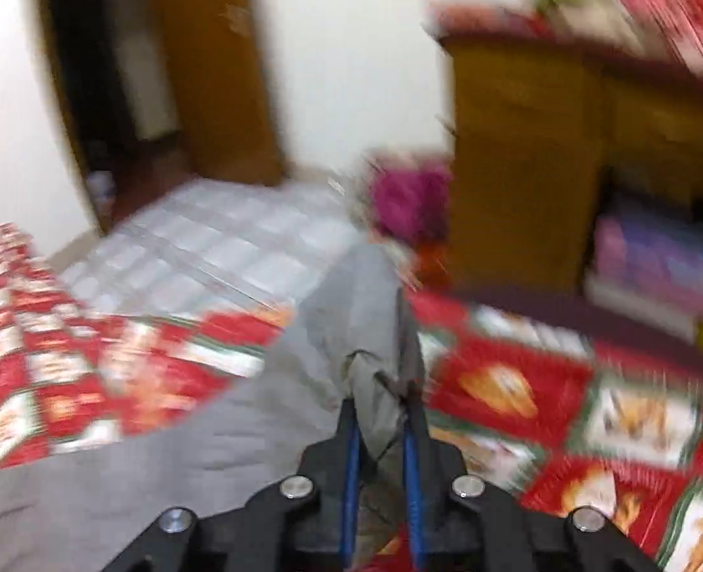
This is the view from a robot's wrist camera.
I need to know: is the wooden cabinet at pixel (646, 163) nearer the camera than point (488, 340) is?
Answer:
No.
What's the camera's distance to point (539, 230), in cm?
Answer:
About 63.2 cm from the camera.
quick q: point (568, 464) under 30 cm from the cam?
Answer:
Yes.
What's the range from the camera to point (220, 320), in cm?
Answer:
About 30.9 cm.
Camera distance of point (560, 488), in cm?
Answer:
Point (560, 488) sits about 15.7 cm away.
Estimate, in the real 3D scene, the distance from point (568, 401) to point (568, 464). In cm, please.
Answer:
It comes to 3.7 cm.
